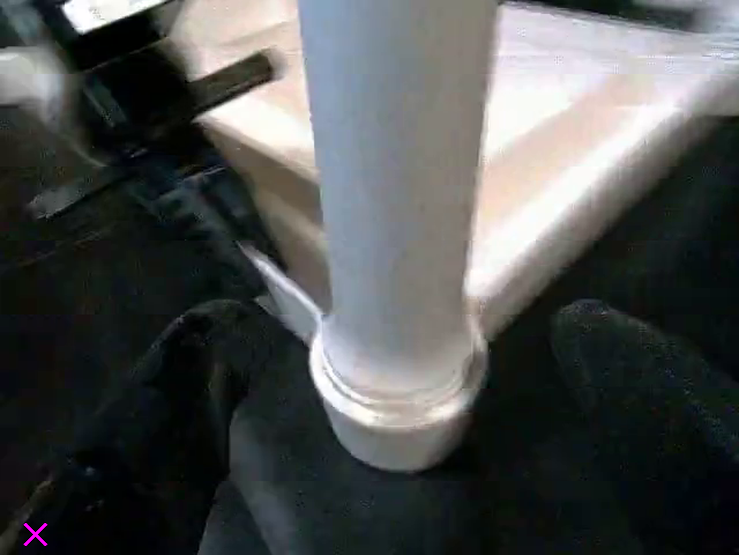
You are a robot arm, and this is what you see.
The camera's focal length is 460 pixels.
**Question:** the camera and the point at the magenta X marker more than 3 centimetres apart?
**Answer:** yes

